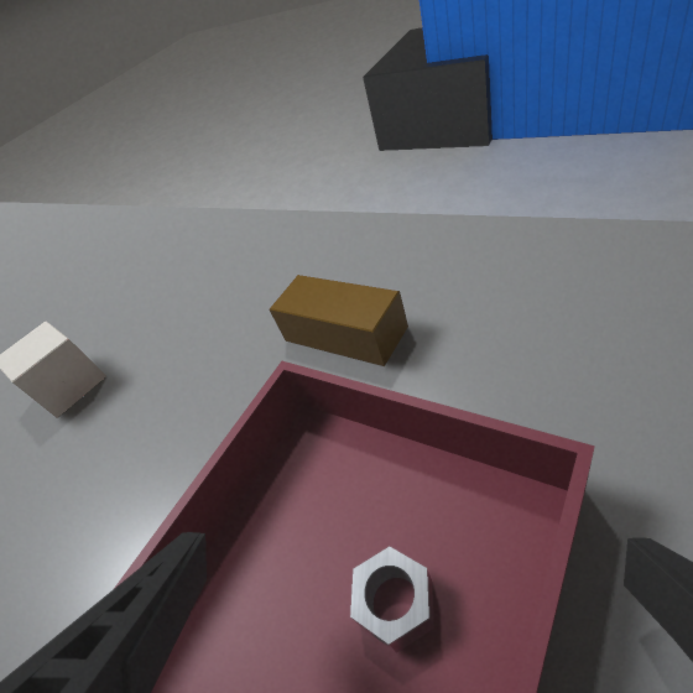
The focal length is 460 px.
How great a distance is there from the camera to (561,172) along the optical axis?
142.9cm

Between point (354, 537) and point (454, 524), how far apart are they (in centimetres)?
3.0

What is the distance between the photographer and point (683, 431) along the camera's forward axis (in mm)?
136

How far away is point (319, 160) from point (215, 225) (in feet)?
5.92

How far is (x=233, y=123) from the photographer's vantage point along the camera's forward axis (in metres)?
2.61

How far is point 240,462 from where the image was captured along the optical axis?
15.2cm

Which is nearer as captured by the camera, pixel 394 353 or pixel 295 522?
pixel 295 522

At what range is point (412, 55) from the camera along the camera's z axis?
5.521 feet

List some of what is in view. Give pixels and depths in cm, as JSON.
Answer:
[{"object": "block", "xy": [342, 318], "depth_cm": 17.8}, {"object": "tray", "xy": [353, 500], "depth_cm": 14.5}, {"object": "cube", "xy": [50, 369], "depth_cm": 20.6}, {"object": "nut", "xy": [368, 589], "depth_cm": 12.0}]

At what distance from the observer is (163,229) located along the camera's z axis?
323 millimetres

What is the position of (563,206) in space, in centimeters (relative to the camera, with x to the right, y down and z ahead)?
(61.7, -39.9, 131.5)

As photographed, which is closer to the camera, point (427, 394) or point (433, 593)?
point (433, 593)

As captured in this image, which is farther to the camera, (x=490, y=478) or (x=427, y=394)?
(x=427, y=394)

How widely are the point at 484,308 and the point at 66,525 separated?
182 millimetres

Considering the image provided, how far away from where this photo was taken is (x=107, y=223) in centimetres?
35.7

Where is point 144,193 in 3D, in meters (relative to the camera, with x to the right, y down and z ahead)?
(-0.982, -0.741, 2.245)

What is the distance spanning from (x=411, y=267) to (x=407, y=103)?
1.69 meters

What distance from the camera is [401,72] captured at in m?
1.60
